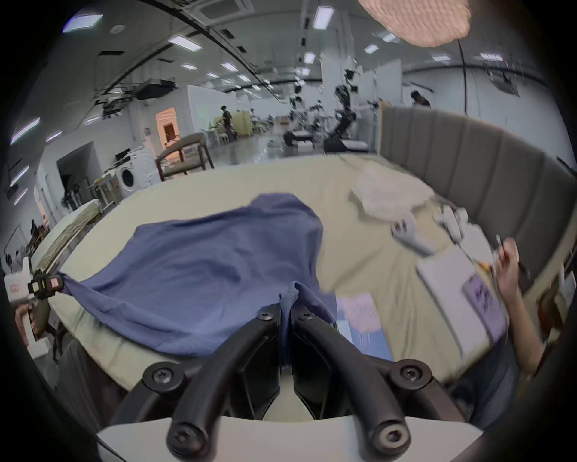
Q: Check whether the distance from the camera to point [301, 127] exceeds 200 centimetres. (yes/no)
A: yes
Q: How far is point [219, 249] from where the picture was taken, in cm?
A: 34.9
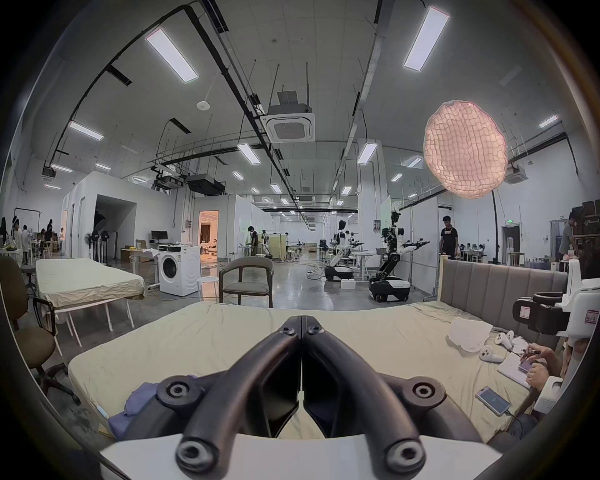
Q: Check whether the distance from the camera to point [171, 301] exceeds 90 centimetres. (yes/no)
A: yes
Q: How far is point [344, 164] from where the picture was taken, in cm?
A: 690.2
